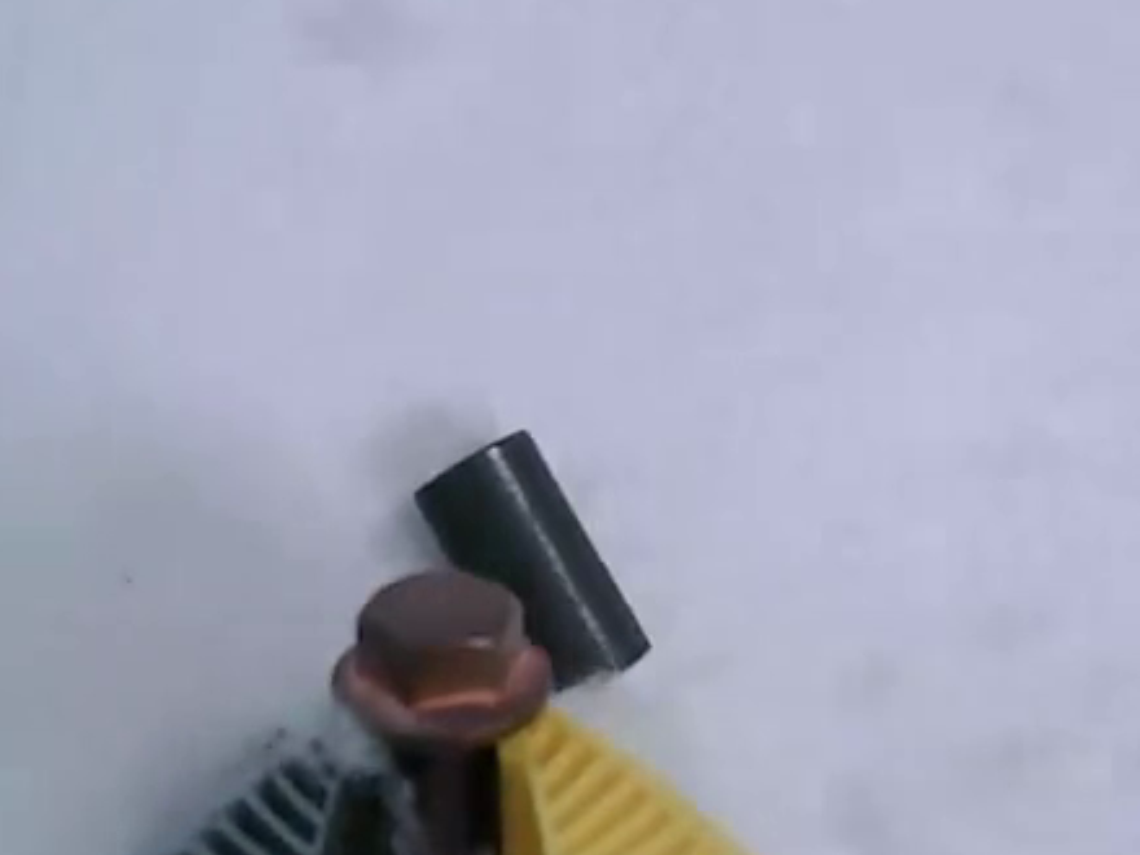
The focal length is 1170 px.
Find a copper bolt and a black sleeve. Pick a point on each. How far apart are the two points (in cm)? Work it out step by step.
Copper bolt: at (441, 651), depth: about 11.2 cm
Black sleeve: at (535, 555), depth: about 15.2 cm
Gap across the image: about 1.3 cm
Depth gap = 15.2 - 11.2 = 4.0 cm
Total distance = sqrt(gap across the image^2 + depth gap^2) = sqrt(1.3^2 + 4.0^2) = 4.2 cm
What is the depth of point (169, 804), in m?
0.162
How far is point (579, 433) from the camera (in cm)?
17.3
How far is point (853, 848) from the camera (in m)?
0.168
